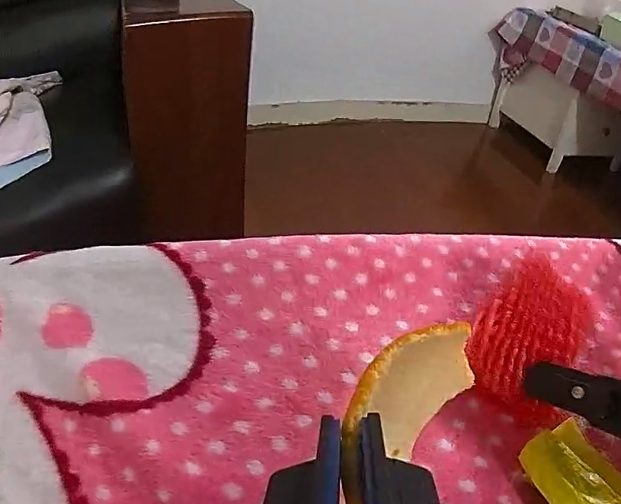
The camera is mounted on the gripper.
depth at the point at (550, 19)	1.38 m
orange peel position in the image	(417, 386)
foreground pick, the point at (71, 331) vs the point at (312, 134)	the point at (71, 331)
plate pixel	not found
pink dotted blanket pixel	(203, 344)
